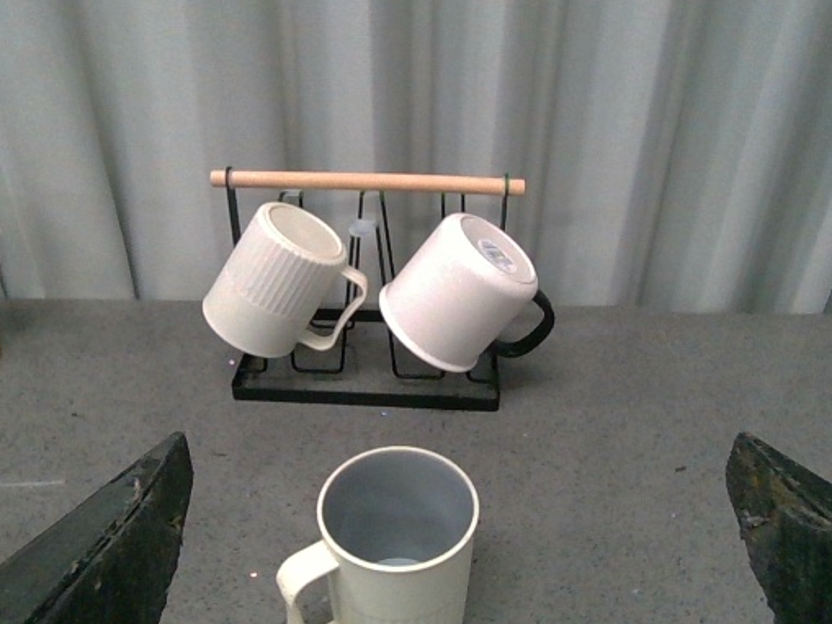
[request] If y counts upward from the bottom of the image, does max(y of the cup, y of the white mug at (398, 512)) equal the y of the cup?
[reply] yes
[request] As seen from the camera, a string stretched from the cup to the gripper would run in which direction, left or right?
[reply] left
